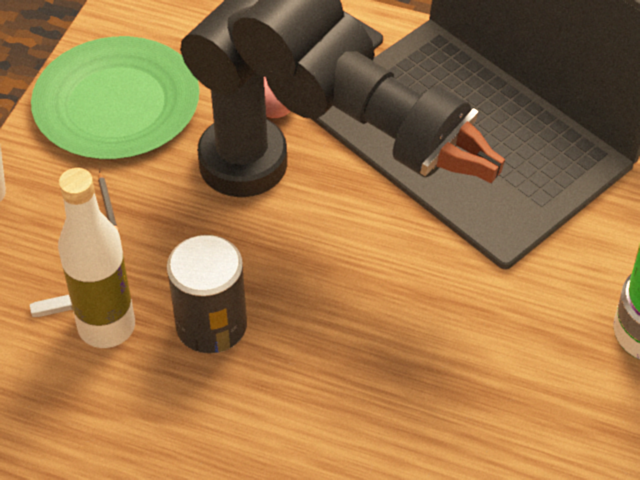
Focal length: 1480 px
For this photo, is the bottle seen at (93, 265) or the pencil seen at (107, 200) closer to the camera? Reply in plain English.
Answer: In the comparison between the bottle seen at (93, 265) and the pencil seen at (107, 200), the closer to the camera is the bottle.
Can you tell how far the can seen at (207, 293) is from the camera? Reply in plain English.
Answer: The distance between the lens and the can seen at (207, 293) is 143 cm.
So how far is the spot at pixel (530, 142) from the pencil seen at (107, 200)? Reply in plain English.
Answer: A straight line from the spot at pixel (530, 142) to the pencil seen at (107, 200) would be 48 cm long.
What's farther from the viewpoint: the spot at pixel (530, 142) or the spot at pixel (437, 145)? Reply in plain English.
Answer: Between the spot at pixel (530, 142) and the spot at pixel (437, 145), the one lying at greater depth is the spot at pixel (530, 142).
